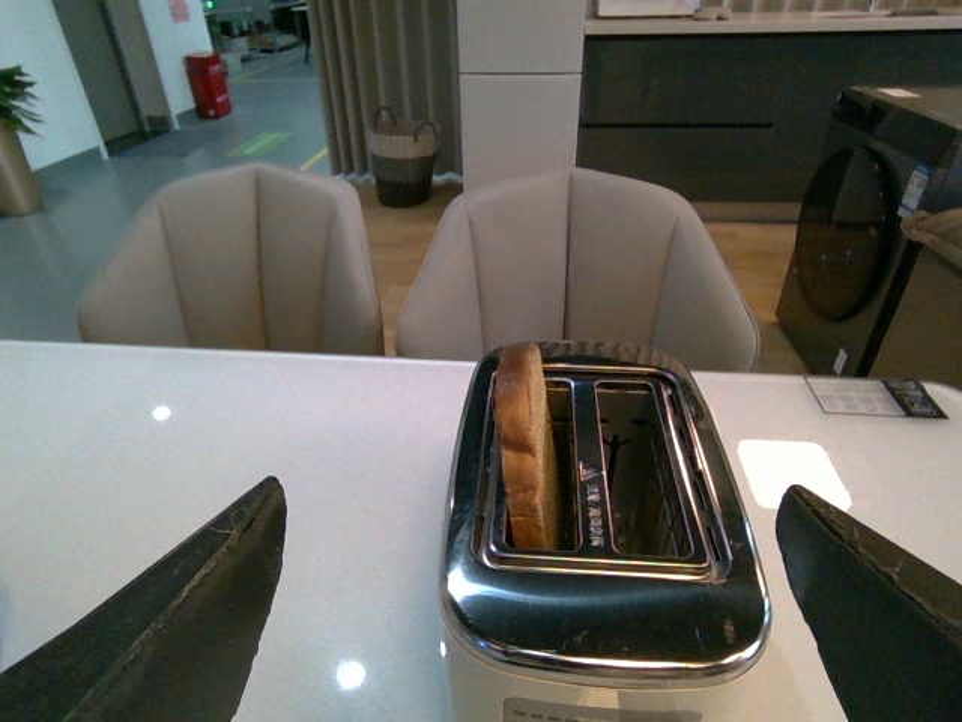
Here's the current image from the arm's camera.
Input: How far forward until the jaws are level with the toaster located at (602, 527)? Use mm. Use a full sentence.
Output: Projected onto the approach axis, the distance from the fingertips to the toaster located at (602, 527) comes to 142 millimetres.
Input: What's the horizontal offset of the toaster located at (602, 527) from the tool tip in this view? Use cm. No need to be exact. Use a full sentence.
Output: To be in line with the toaster located at (602, 527), the fingertips should slide 5 centimetres right.
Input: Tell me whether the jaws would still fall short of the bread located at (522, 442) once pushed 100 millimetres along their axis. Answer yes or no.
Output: Yes
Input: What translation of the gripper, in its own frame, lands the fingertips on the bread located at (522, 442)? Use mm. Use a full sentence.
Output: In the end effector's own frame, reaching the bread located at (522, 442) takes a move of 12 millimetres right, 115 millimetres down and 167 millimetres forward.
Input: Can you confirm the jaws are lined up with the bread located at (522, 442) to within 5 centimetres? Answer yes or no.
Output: No
